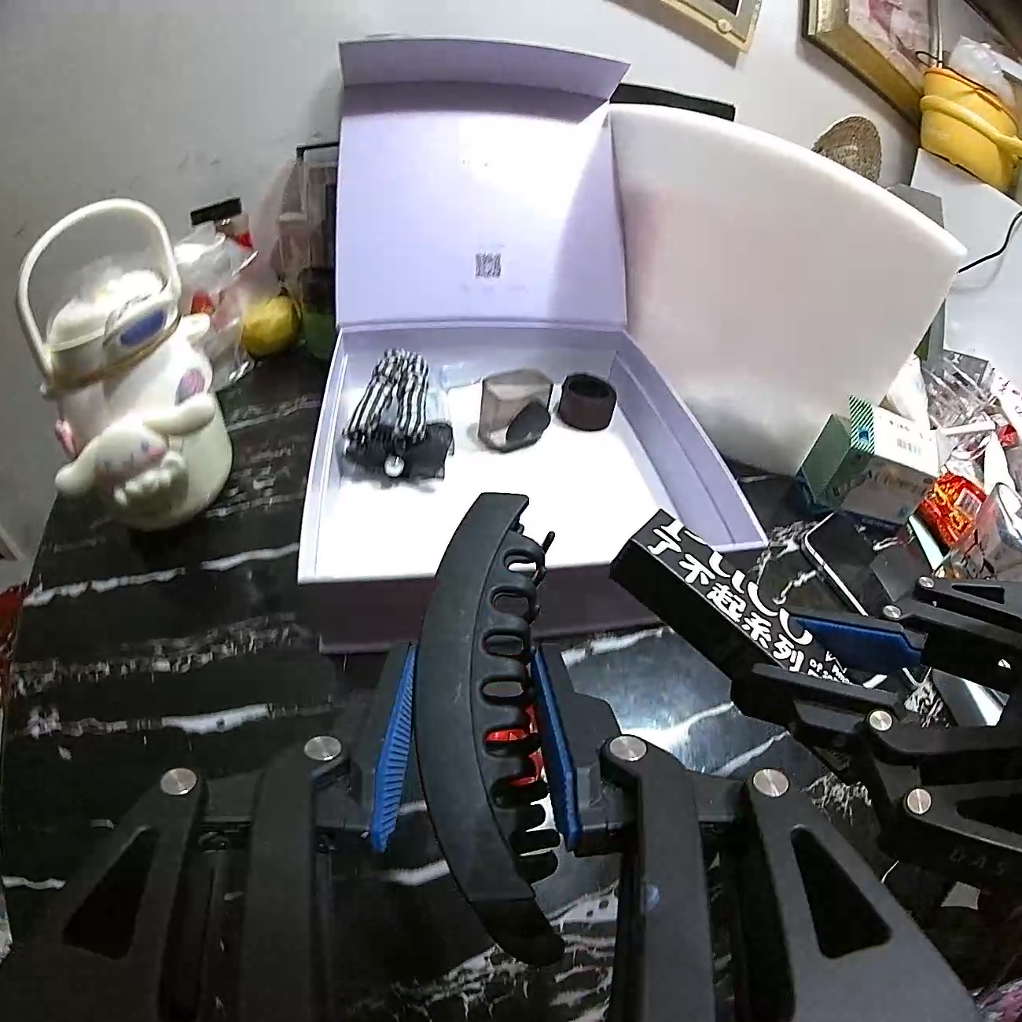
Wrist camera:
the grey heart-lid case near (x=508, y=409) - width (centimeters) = 5
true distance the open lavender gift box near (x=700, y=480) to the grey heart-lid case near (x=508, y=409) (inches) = 5
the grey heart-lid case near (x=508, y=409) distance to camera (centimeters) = 29
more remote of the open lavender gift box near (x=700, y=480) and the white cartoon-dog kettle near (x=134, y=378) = open lavender gift box
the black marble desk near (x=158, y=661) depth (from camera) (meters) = 0.21
